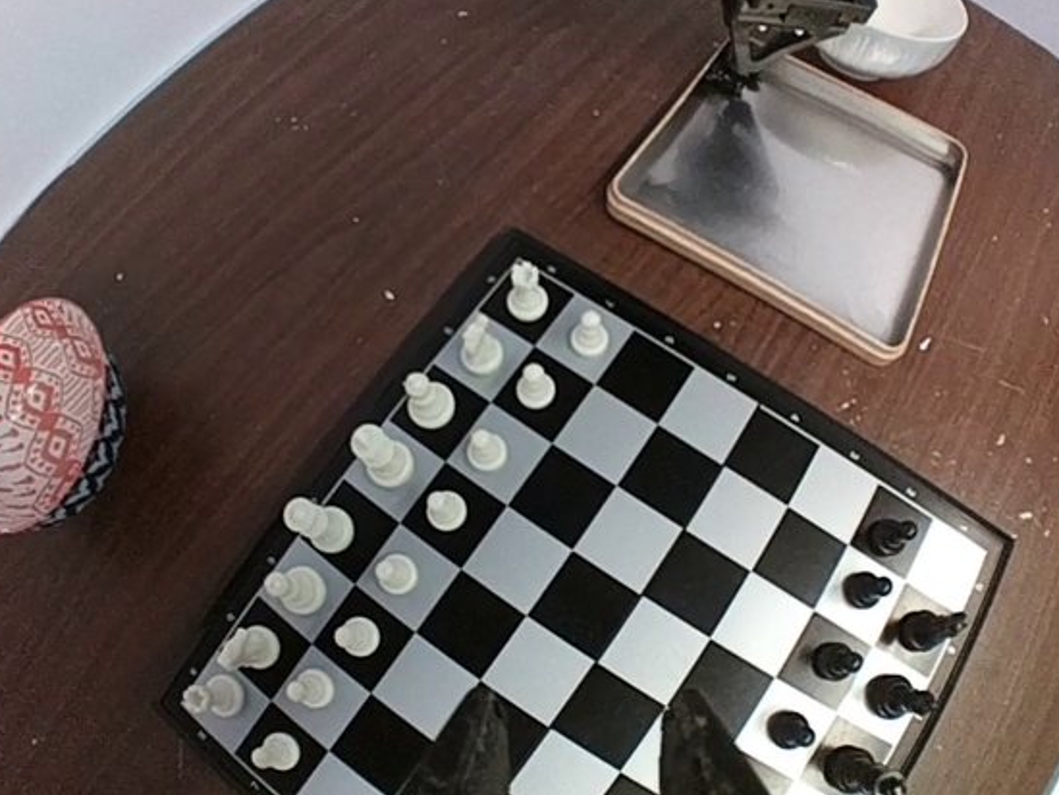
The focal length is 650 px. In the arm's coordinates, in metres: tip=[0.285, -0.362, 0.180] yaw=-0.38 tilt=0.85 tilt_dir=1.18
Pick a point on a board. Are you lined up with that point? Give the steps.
Board: pixel (664, 541)
Where the gripper would land if it went straight down: (580, 682)
Error right in the picture ≈ 0.033 m
Error up in the picture ≈ 0.056 m
Picture right, in the arm's axes = (cos(yaw), sin(yaw)) = (cos(-0.38), sin(-0.38)) = (0.929, -0.371)
Picture up, in the arm's axes = (-sin(yaw), cos(yaw)) = (0.371, 0.929)
Move = error right * picture right + error up * picture up = 0.033 * (0.929, -0.371) + 0.056 * (0.371, 0.929) = (0.051, 0.040) m
Target = tip + move = (0.285, -0.362) + (0.051, 0.040) = (0.336, -0.322) m
Distance to move = sqrt(0.051^2 + 0.040^2) = 0.065 m
Lined up (within 0.02 m)? 0.065 >= 0.02, so no
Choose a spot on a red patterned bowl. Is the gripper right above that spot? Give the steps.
Red patterned bowl: pixel (29, 396)
Where the gripper would land if it went straight down: (580, 682)
Error right in the picture ≈ -0.298 m
Error up in the picture ≈ 0.110 m
Picture right, in the arm's axes = (cos(yaw), sin(yaw)) = (cos(-0.38), sin(-0.38)) = (0.929, -0.371)
Picture up, in the arm's axes = (-sin(yaw), cos(yaw)) = (0.371, 0.929)
Move = error right * picture right + error up * picture up = -0.298 * (0.929, -0.371) + 0.110 * (0.371, 0.929) = (-0.236, 0.213) m
Target = tip + move = (0.285, -0.362) + (-0.236, 0.213) = (0.049, -0.149) m
Distance to move = sqrt((-0.236)^2 + 0.213^2) = 0.318 m
Lined up (within 0.02 m)? 0.318 >= 0.02, so no
